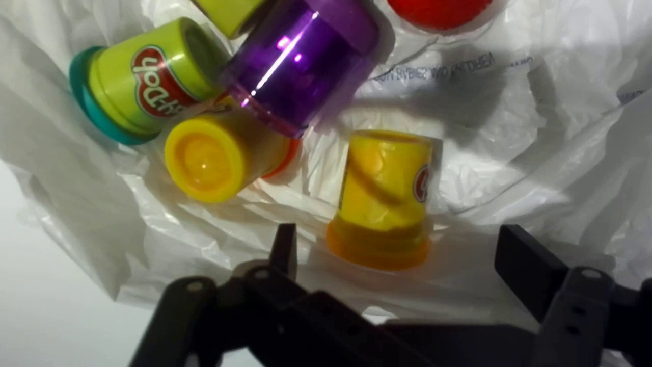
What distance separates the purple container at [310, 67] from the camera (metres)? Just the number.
0.143
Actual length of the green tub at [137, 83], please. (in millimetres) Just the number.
64
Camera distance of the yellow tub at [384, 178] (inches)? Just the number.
6.2
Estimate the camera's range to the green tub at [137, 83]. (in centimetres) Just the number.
16.1
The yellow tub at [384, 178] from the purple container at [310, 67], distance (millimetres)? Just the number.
54
